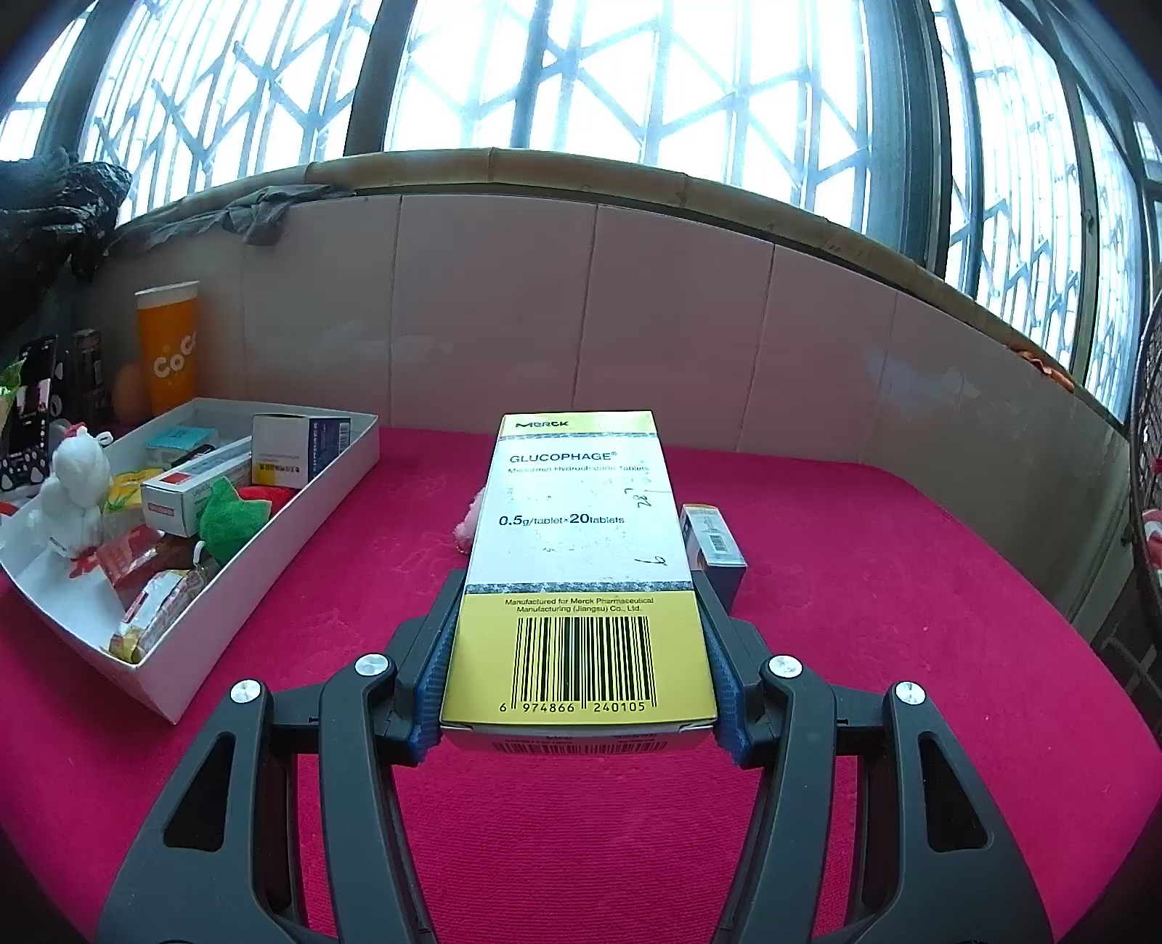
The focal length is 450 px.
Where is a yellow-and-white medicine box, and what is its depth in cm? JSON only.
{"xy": [582, 552], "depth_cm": 11.0}
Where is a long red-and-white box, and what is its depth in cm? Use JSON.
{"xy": [193, 490], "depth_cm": 18.8}
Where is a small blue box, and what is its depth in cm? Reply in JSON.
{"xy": [712, 544], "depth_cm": 24.8}
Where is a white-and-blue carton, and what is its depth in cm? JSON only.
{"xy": [298, 450], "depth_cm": 25.7}
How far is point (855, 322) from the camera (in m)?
0.439
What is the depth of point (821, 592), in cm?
26.7
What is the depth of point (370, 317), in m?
0.406
